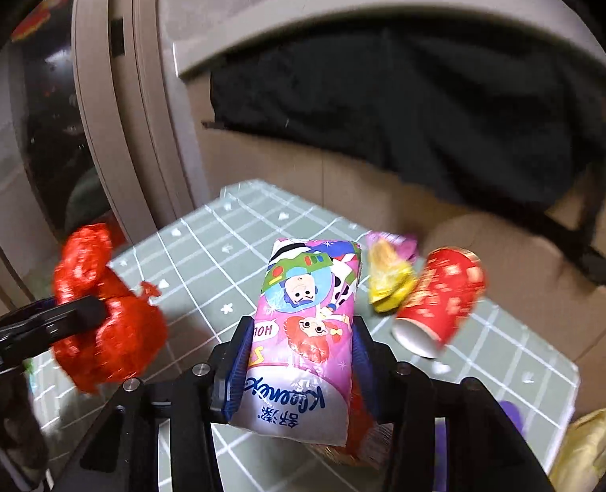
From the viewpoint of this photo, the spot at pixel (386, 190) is 27.5 cm away.
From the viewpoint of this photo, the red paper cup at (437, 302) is 16.3 cm away.
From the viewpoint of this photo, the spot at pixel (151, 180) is 63.0 cm away.
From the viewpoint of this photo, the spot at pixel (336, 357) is 9.1 cm away.
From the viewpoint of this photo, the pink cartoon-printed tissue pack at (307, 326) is 10.0 cm away.
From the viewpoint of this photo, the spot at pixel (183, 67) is 44.8 cm away.
